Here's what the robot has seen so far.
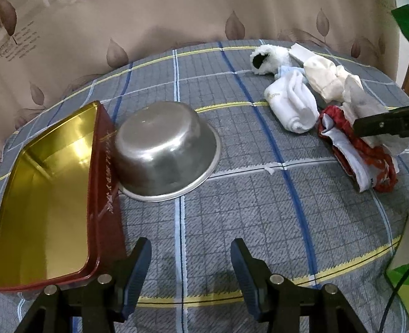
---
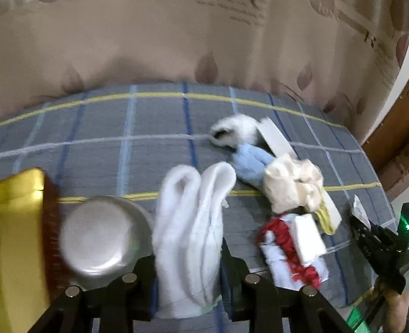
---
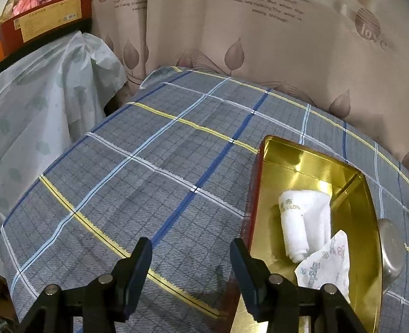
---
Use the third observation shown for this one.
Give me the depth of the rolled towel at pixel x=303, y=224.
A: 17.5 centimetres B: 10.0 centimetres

A

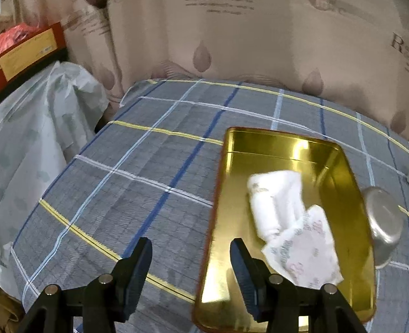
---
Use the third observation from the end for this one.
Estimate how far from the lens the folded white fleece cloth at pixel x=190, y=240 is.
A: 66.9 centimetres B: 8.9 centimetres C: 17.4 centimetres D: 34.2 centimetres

B

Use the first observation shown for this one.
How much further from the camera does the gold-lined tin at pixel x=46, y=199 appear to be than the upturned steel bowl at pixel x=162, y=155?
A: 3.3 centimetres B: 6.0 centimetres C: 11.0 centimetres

A

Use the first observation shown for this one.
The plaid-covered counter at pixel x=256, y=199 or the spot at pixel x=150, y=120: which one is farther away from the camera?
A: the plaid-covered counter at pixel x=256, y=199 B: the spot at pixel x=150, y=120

B

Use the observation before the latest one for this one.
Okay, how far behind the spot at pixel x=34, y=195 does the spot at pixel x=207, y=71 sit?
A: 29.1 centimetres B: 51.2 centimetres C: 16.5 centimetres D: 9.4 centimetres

A

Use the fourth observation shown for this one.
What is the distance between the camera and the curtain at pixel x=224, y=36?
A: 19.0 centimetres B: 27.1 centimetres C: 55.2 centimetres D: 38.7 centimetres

D

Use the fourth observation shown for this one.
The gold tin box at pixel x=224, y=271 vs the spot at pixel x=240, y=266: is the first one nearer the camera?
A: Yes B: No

B

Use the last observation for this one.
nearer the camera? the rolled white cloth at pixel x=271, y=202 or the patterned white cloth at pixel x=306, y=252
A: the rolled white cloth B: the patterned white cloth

B

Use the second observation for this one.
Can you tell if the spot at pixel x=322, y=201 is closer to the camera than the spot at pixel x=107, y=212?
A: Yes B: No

B

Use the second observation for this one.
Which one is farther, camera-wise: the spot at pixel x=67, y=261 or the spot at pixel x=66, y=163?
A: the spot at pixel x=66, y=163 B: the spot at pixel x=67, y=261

A

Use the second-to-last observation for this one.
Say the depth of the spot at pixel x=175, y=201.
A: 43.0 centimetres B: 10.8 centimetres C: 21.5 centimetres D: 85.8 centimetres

C

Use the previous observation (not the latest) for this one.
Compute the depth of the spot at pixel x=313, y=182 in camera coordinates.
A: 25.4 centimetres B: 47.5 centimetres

A

